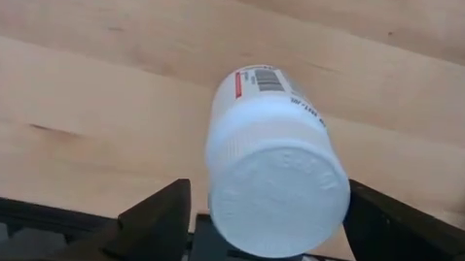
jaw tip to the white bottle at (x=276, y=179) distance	0.02m
